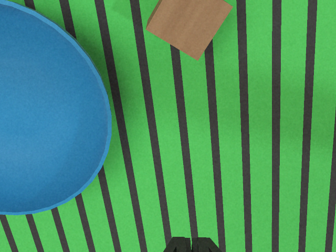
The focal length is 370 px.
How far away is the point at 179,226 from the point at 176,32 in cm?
21.0

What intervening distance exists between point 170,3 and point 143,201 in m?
0.200

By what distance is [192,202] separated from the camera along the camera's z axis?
1.227 feet

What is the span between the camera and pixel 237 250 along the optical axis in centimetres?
40.0

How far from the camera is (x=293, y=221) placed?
385 millimetres

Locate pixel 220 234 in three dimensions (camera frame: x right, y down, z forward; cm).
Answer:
(5.5, 11.2, 39.1)

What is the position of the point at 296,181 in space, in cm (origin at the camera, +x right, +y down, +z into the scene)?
(12.4, 5.4, 36.6)

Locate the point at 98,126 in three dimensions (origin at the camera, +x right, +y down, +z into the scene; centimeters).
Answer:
(-5.8, 0.1, 31.0)

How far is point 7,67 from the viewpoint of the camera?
310 millimetres

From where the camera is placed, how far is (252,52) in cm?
31.3

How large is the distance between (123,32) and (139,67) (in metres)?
0.032

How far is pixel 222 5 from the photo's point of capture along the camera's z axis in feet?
0.837

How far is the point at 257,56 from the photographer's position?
0.314 meters

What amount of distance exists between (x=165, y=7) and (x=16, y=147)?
0.191m

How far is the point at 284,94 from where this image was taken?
0.328 meters

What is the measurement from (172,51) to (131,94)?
5.1cm

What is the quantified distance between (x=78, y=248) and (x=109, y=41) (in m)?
0.225

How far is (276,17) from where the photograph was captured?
0.301 meters
